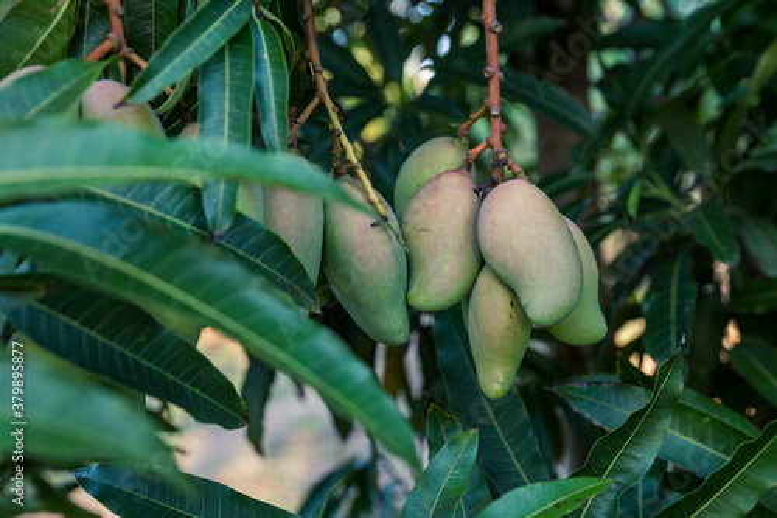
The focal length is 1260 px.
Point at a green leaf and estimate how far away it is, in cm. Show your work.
Pixel: (233, 241)
Edge pixels: (90, 189), (314, 288)
Size in the image = √((314 − 90)² + (288 − 189)²) = 245 px
Actual size ≈ 14.3 cm
Distance = focal length × actual size / size in the image = 1260 × 14.3 / 245 = 73.5 cm
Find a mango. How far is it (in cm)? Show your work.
Pixel: (367, 268)
Edge pixels: (339, 181), (392, 344)
Size in the image = √((392 − 339)² + (344 − 181)²) = 171 px
Actual size ≈ 11.2 cm
Distance = focal length × actual size / size in the image = 1260 × 11.2 / 171 = 82.5 cm
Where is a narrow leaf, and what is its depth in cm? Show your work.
Pixel: (226, 119)
Edge pixels: (215, 234), (244, 27)
Size in the image = √((244 − 215)² + (234 − 27)²) = 209 px
Actual size ≈ 12.5 cm
Distance = focal length × actual size / size in the image = 1260 × 12.5 / 209 = 75.4 cm
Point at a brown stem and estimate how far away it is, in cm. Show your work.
Pixel: (302, 119)
Edge pixels: (289, 147), (317, 92)
Size in the image = √((317 − 289)² + (147 − 92)²) = 62 px
Actual size ≈ 4.1 cm
Distance = focal length × actual size / size in the image = 1260 × 4.1 / 62 = 83.3 cm
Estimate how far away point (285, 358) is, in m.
0.625
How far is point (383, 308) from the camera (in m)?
0.826
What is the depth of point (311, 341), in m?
0.632
